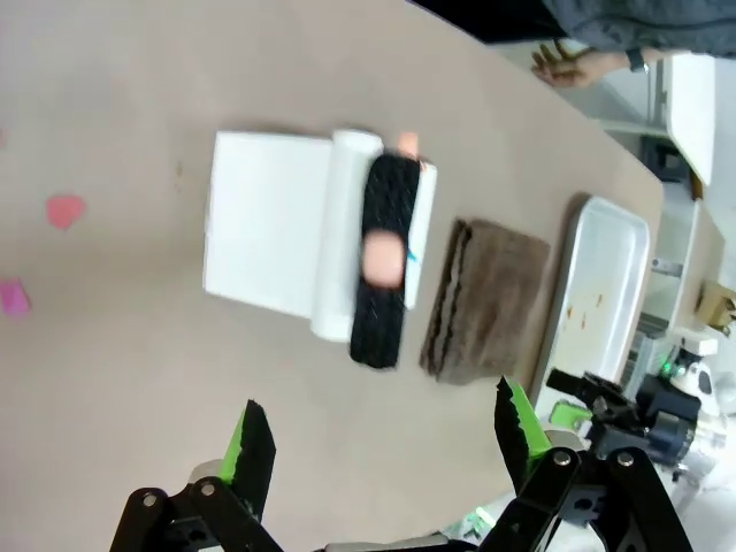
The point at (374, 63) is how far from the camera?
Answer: 28.7 cm
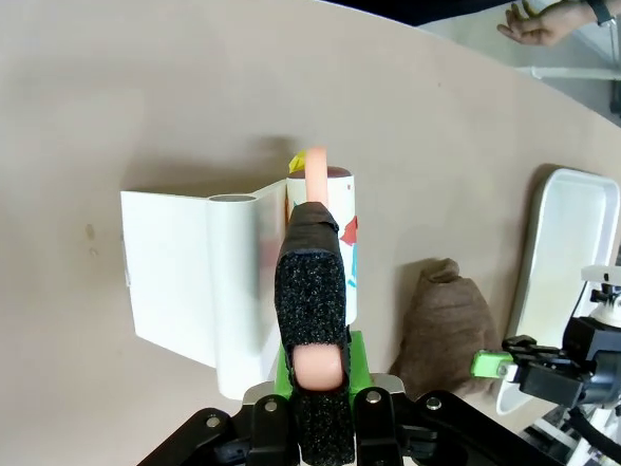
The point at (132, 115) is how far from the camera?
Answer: 21.8 cm
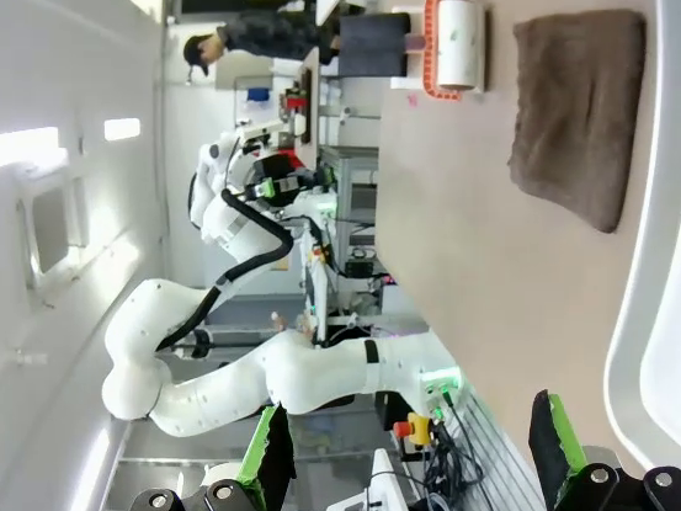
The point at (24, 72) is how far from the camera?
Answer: 220.6 cm
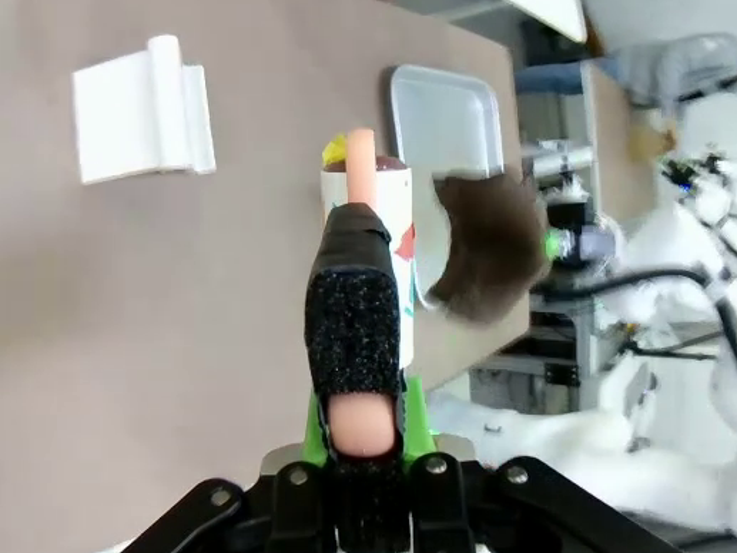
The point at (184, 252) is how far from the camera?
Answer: 49.0 cm
